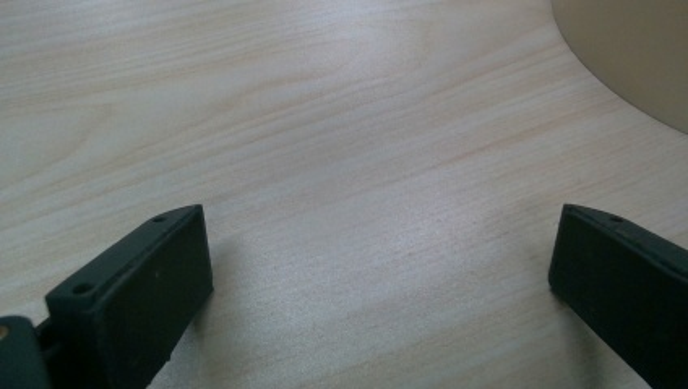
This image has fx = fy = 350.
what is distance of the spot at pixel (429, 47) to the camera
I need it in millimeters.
170 millimeters.
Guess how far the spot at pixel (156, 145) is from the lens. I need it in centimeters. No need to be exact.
15 centimeters.
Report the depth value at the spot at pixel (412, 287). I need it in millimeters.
121 millimeters.
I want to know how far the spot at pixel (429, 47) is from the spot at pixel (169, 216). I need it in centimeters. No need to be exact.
14 centimeters.
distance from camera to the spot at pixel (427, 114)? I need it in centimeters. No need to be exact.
15 centimeters.
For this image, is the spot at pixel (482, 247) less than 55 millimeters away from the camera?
Nope.
